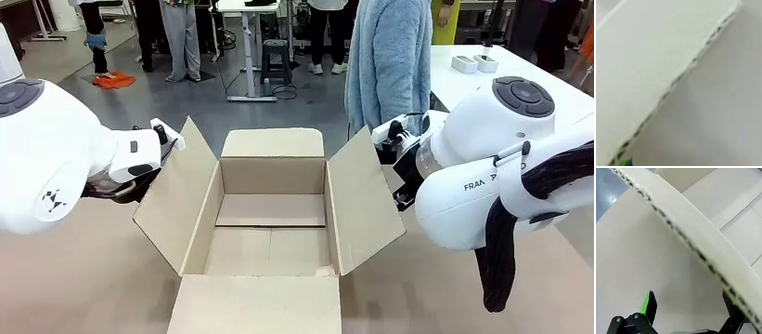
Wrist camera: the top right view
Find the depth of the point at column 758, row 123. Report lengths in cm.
26.2
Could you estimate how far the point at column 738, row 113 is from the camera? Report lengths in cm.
26.3
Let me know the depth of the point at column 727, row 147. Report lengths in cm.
25.3
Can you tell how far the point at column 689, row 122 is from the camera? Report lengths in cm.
25.6
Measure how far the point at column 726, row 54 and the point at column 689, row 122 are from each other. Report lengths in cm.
9.2
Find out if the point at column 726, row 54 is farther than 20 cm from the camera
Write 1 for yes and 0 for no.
1
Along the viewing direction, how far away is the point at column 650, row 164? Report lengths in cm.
24.3
